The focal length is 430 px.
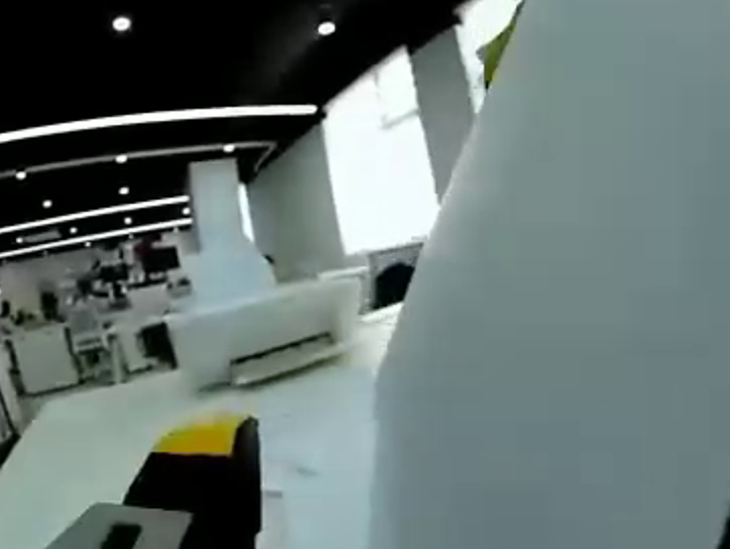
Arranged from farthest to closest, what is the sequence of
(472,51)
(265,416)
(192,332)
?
1. (472,51)
2. (192,332)
3. (265,416)

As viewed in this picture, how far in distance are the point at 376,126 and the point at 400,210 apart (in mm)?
923

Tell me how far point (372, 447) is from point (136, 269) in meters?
6.115

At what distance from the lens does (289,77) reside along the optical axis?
4385 millimetres

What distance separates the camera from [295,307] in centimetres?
89.3

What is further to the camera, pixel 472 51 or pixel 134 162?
pixel 134 162

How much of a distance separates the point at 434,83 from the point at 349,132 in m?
1.472

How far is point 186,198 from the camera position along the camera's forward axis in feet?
19.380

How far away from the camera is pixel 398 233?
429.1 centimetres

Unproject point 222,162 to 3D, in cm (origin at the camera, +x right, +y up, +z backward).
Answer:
(-209.2, 152.3, -573.4)

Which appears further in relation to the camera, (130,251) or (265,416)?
(130,251)

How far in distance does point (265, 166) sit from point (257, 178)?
0.218 metres

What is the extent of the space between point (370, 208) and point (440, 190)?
119.7 cm

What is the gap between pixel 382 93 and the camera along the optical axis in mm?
4007

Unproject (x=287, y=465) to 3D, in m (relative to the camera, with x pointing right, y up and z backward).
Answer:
(-0.093, -0.208, -0.431)

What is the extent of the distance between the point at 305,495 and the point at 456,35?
352.7 cm

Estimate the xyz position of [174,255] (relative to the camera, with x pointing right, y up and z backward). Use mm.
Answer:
(-2832, 209, -5828)

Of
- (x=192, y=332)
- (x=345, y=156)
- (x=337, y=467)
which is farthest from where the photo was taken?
(x=345, y=156)

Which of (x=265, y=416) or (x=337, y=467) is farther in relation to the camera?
(x=265, y=416)

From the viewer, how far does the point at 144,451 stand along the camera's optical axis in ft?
1.675

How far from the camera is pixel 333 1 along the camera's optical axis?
312.9 centimetres

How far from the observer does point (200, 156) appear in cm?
560.7

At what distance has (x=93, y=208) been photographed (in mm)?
5437
